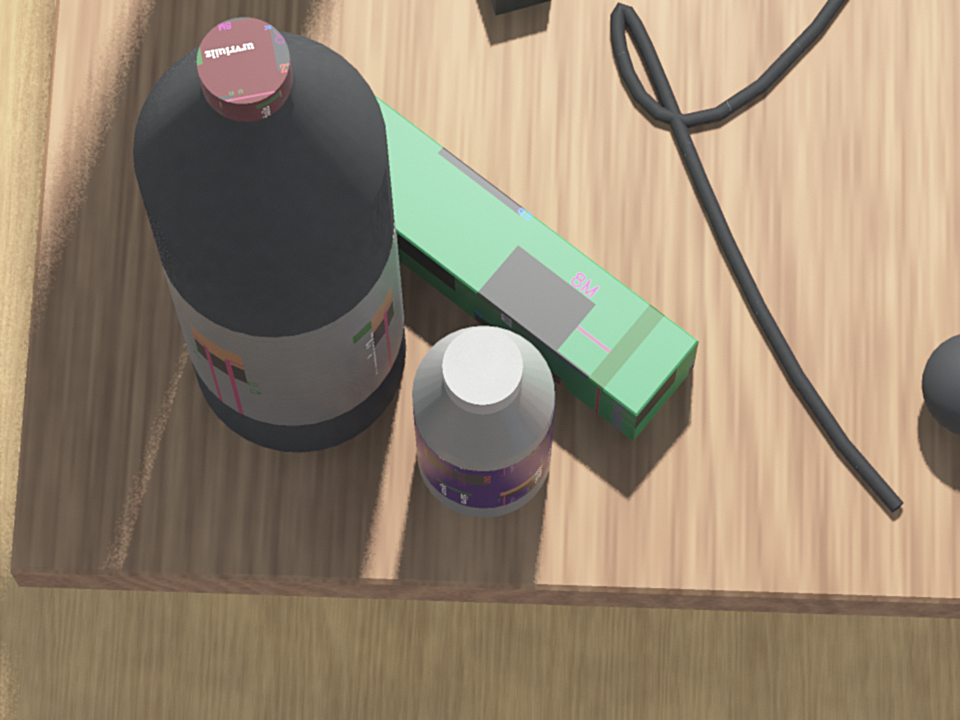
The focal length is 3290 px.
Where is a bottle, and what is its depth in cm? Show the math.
Location: (483, 421)
Opposite edges: (414, 426), (553, 417)
Size in pixels = sqrt((553 - 414)^2 + (426 - 417)^2) = 139 px
Real size: about 5.4 cm
Distance = focal length * real size / size in pixels = 3290 * 5.4 / 139 = 127.8 cm
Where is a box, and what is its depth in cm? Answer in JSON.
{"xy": [531, 283], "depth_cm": 132.4}
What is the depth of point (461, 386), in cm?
122.6
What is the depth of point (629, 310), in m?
1.320
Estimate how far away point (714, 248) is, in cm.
136.8
